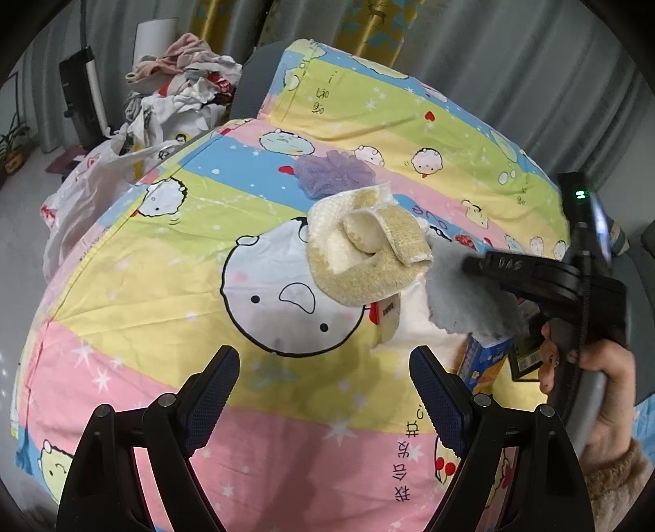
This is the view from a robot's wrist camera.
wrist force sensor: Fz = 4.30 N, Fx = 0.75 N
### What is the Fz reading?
4.30 N

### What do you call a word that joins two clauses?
A conjunction

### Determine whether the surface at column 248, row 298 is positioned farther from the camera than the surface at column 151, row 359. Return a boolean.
True

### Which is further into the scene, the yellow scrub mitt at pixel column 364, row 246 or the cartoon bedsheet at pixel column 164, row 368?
yellow scrub mitt

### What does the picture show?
A black gripper faces a bed with a colourful cartoon sheet, where cloths and small items are piled, while a person's hand holds another device at the right.

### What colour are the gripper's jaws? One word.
Black

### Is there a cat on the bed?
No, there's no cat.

